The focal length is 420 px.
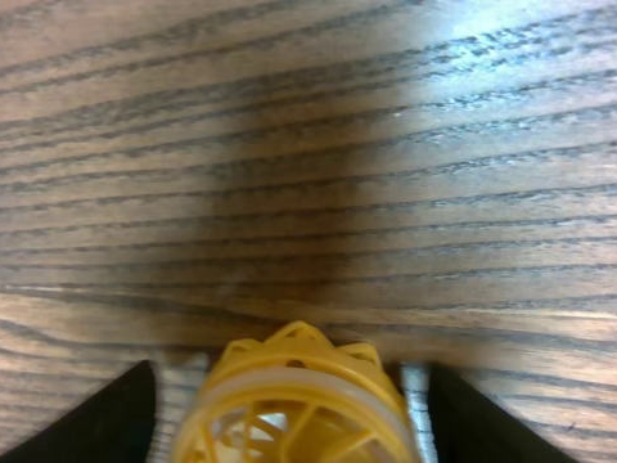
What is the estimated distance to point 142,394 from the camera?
0.08 meters

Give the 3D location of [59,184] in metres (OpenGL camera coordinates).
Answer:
(-0.057, 0.011, -0.093)

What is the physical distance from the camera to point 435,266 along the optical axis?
90 mm

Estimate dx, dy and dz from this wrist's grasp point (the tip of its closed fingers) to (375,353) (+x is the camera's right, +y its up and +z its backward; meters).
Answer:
(0.019, 0.006, -0.001)

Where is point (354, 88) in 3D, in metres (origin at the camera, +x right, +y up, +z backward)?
(0.009, 0.028, -0.082)

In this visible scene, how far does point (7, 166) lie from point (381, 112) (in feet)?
0.28

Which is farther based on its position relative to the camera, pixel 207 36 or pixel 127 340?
pixel 127 340

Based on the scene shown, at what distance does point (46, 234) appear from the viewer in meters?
0.10

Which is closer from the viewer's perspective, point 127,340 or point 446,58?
point 446,58

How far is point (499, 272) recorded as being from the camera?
0.291 ft

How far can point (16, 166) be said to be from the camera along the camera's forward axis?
9.3cm

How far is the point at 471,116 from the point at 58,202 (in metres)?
0.09

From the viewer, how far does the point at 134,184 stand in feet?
0.30

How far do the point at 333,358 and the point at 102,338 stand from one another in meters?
0.06

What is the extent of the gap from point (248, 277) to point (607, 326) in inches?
3.06

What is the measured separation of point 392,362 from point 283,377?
3.0cm

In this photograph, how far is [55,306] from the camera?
10.2cm

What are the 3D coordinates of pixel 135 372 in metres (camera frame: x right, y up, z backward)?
(-0.036, -0.029, -0.084)

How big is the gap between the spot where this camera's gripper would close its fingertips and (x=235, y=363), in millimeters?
17

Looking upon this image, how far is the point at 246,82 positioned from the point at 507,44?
5.0 cm

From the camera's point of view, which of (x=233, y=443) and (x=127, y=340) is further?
(x=127, y=340)

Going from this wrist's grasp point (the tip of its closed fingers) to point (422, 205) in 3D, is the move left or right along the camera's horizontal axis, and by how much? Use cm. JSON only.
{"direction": "right", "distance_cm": 2.7}

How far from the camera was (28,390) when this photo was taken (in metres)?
0.11

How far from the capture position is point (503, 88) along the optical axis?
0.261 ft
